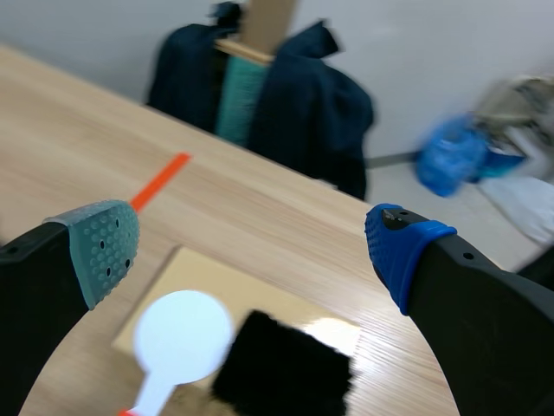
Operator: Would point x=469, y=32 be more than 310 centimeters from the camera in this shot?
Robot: No.
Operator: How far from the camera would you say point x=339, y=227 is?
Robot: Around 50.0 centimeters.
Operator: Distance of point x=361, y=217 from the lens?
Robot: Around 52.6 centimeters.
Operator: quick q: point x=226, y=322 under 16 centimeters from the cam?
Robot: No.
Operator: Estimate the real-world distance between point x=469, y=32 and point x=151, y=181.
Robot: Around 147.3 centimeters.
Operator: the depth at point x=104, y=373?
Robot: Around 31.6 centimeters.
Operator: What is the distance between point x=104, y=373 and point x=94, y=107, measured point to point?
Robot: Around 40.9 centimeters.
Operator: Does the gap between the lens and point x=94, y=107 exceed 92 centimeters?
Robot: No.
